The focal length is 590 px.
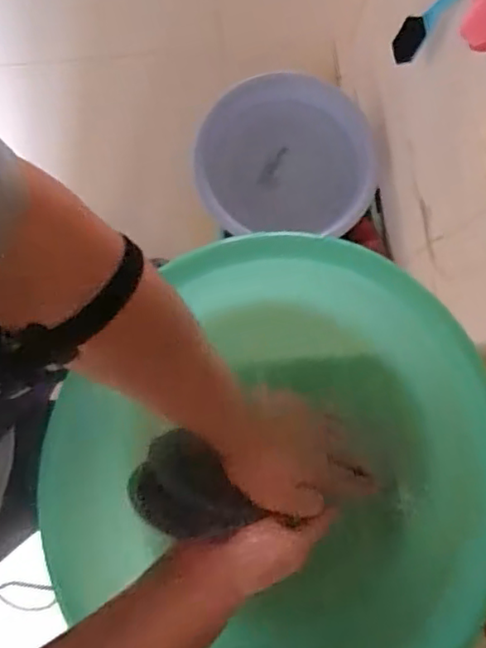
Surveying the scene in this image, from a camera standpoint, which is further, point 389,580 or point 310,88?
point 310,88

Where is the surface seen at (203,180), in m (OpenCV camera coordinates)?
(-0.076, -0.287, 1.129)

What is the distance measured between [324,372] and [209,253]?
0.604ft

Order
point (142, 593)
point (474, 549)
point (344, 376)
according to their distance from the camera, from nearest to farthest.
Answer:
1. point (142, 593)
2. point (474, 549)
3. point (344, 376)

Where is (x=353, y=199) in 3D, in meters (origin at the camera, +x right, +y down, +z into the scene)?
(0.203, -0.233, 1.050)

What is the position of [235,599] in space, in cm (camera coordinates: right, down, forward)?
(-0.2, 18.0, 48.9)

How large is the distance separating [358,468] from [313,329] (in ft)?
0.417

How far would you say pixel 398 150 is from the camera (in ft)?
3.167

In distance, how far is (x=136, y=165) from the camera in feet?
5.410

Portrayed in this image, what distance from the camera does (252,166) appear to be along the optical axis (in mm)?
1094

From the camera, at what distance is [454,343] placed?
53.8 cm

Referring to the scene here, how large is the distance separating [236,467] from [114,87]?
1.281 metres

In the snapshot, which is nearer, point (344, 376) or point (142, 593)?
point (142, 593)

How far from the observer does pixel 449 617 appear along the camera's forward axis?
523mm

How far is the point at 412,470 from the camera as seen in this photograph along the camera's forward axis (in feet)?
1.867

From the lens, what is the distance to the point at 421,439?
0.569 m

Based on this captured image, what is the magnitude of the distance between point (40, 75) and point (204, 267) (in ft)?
4.150

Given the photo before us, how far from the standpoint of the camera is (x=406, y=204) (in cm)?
100.3

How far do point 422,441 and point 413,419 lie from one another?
1.9 centimetres

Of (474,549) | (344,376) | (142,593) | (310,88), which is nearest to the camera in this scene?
(142,593)

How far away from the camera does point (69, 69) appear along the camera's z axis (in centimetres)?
148.4

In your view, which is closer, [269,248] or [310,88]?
[269,248]

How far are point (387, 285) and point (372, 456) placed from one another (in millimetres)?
157
